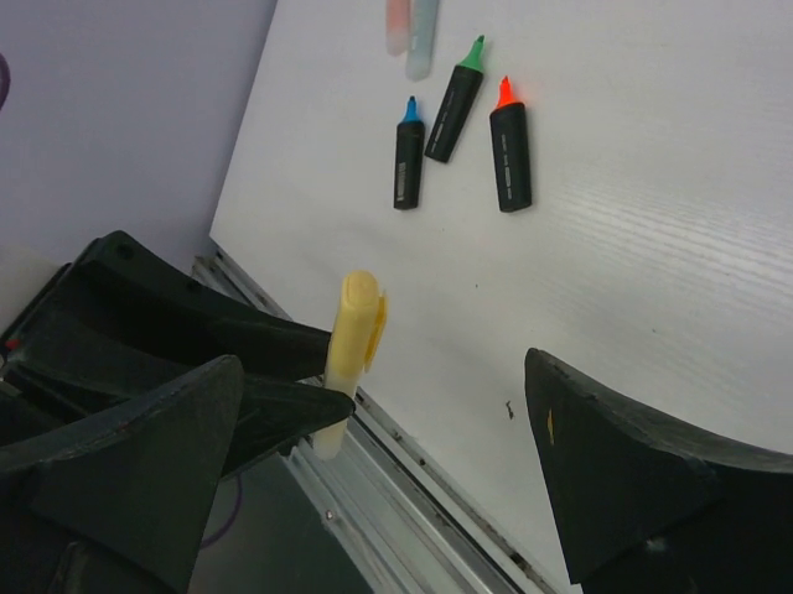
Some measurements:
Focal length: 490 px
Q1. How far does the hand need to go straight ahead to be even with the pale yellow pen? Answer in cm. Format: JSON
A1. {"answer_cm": 3.0}

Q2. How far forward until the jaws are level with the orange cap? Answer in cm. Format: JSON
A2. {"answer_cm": 24.8}

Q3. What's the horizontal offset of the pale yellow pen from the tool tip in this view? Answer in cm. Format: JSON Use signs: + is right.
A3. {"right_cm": -0.9}

